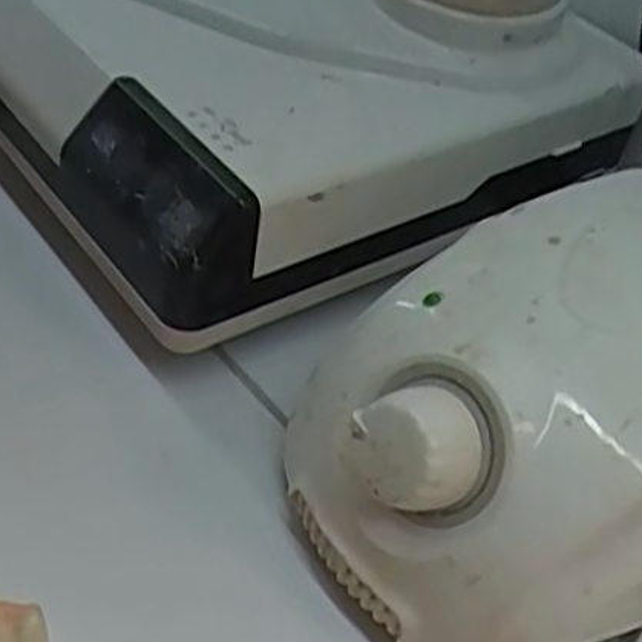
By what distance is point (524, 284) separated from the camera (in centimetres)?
21.9

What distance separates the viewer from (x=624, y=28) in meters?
0.339

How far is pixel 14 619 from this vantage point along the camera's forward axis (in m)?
0.208

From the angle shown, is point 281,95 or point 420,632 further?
point 281,95

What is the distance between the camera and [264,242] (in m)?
0.255

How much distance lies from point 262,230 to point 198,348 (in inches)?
1.77

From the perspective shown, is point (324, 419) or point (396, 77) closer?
point (324, 419)

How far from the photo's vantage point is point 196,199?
0.822 feet

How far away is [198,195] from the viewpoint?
0.829 feet

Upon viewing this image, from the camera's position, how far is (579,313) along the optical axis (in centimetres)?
21.3

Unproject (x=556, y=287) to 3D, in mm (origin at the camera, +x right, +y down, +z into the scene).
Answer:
(57, -8, 219)

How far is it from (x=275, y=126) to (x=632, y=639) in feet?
0.570

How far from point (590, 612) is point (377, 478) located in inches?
2.23

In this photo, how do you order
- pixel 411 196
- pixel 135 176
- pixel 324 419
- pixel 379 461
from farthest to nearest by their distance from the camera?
pixel 411 196 → pixel 135 176 → pixel 324 419 → pixel 379 461

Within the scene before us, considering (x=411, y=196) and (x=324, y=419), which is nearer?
(x=324, y=419)

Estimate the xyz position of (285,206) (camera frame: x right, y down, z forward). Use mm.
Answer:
(-10, -33, 252)

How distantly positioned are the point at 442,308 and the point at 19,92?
0.759 feet

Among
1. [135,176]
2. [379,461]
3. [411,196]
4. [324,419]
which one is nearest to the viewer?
[379,461]

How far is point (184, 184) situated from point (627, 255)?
121mm

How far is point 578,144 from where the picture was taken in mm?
330

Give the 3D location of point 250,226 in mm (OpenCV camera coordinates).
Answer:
(-20, -27, 249)

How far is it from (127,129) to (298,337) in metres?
0.088

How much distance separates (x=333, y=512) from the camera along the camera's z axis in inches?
8.83
